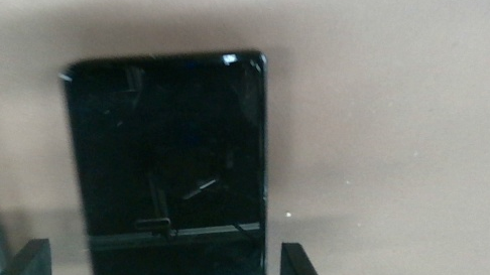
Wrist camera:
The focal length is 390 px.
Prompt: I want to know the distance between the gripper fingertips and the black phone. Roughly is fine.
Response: 31 millimeters

